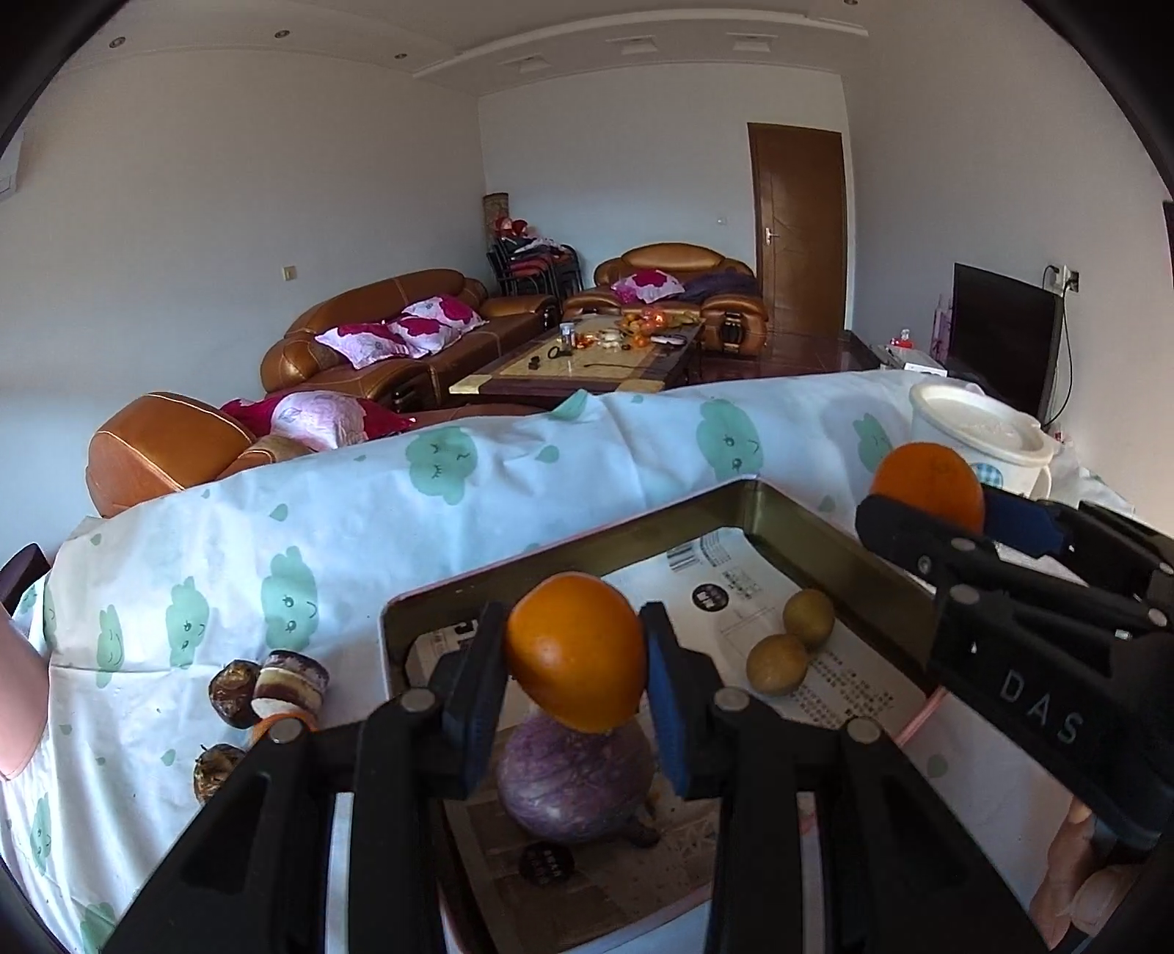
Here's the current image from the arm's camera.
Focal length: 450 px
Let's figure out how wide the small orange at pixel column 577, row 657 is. 3.1 centimetres
